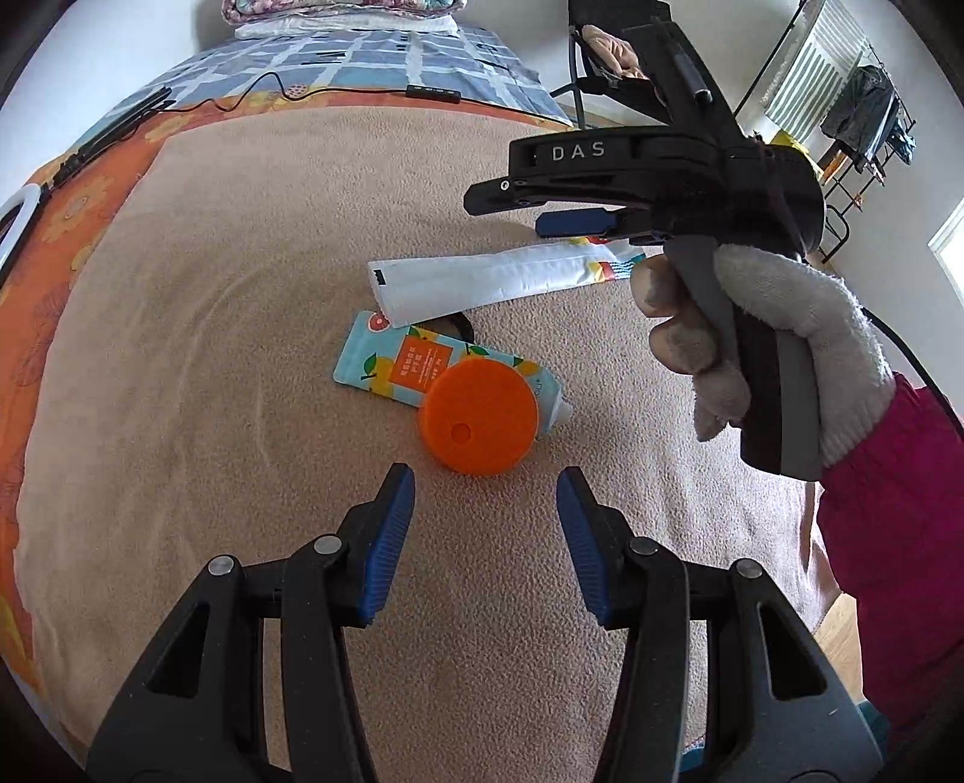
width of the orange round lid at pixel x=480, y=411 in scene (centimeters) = 4.4
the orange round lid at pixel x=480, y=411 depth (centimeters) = 13.5
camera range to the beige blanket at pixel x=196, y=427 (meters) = 0.124
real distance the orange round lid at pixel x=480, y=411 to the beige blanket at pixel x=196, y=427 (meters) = 0.124
